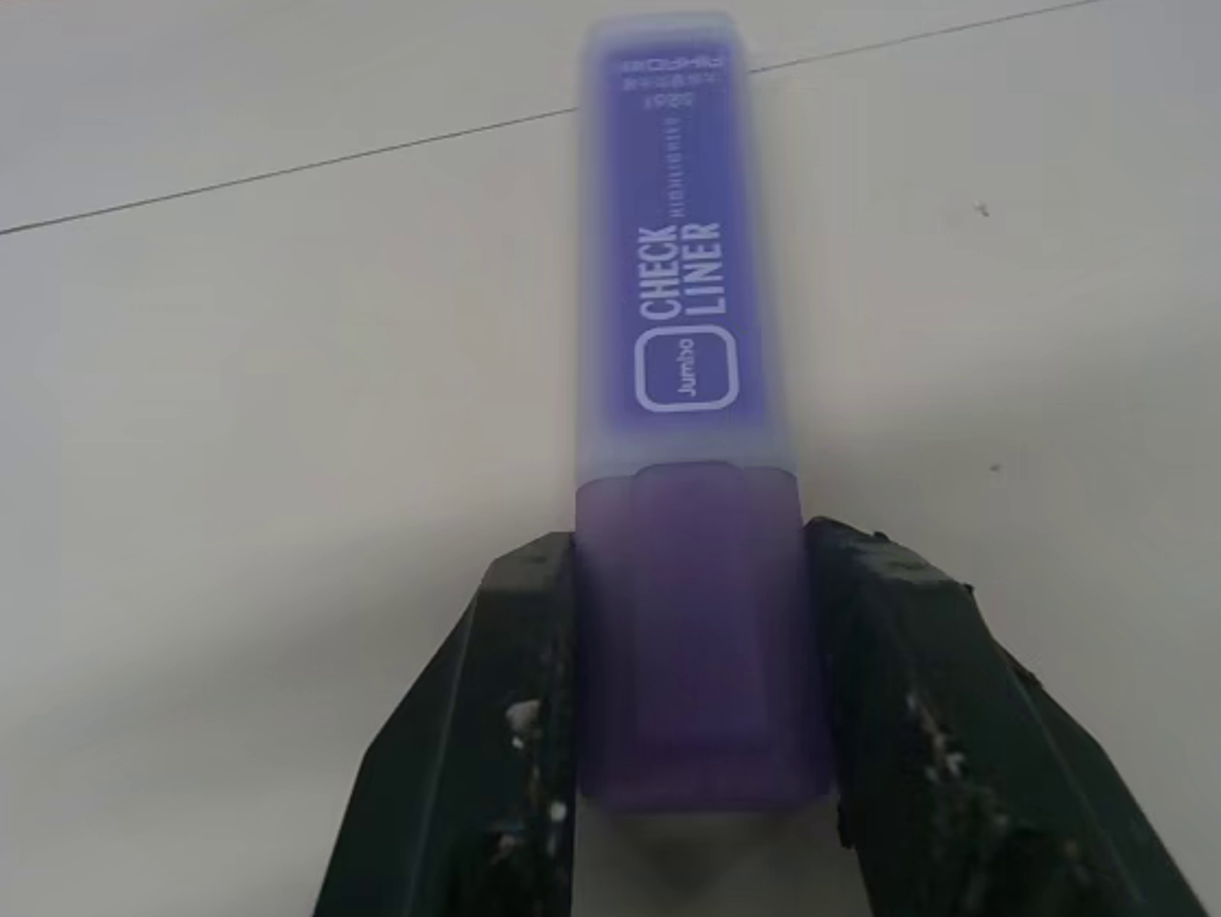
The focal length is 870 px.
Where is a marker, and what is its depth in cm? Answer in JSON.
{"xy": [701, 707], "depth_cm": 8.1}
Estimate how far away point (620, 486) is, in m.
0.09
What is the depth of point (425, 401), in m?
0.12
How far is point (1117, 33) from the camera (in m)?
0.15
